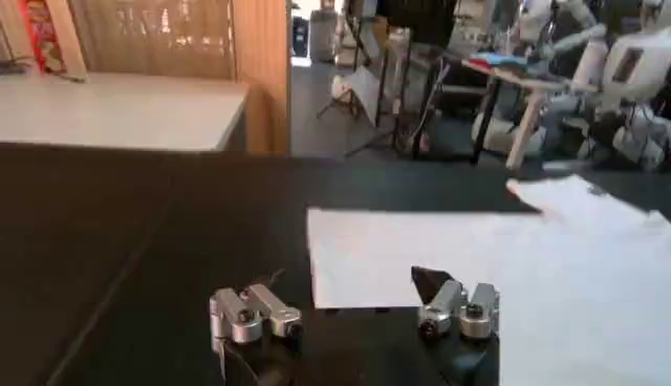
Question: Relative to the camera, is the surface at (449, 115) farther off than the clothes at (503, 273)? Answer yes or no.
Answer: yes

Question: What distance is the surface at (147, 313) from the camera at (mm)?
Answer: The surface at (147, 313) sits about 329 millimetres away.

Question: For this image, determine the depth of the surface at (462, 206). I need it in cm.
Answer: Roughly 55.3 centimetres.

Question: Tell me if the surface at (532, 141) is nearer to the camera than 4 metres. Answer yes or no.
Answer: yes

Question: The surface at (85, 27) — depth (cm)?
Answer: I'd say 115.6 centimetres.

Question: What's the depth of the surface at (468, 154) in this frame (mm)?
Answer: Looks like 2937 millimetres.

